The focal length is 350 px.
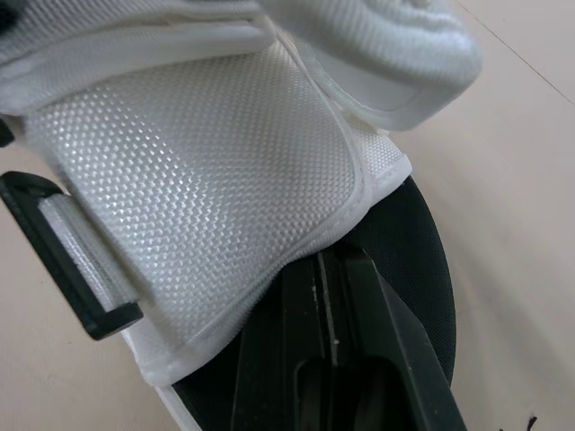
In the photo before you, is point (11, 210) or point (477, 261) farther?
point (477, 261)

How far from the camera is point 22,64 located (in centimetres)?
6.2

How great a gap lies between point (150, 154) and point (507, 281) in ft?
0.43

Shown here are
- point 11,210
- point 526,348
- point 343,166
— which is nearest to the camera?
point 11,210

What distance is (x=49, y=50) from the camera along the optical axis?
60 mm

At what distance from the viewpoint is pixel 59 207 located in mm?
64

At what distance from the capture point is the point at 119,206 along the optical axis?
6.7cm

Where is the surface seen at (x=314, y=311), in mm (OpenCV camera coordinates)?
(4, 16, 60)

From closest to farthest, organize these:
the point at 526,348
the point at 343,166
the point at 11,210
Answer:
1. the point at 11,210
2. the point at 343,166
3. the point at 526,348

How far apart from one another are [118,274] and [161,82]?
3.9 centimetres

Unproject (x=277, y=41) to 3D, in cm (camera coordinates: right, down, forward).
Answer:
(-0.3, -4.5, 9.0)

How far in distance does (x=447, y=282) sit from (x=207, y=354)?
0.08m

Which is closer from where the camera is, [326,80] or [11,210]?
[11,210]

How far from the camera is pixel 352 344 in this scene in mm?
58

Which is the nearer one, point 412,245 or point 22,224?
point 22,224

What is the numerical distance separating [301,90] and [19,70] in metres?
0.06

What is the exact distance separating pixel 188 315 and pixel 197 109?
0.04 m

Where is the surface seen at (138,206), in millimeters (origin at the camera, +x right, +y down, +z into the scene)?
(-29, -2, 68)

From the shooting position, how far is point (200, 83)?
0.07m

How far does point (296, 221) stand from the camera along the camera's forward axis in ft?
0.24

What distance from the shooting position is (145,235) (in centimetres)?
6.8

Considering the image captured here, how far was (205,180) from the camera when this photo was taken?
70 millimetres

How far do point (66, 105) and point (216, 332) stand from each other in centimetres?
5.2
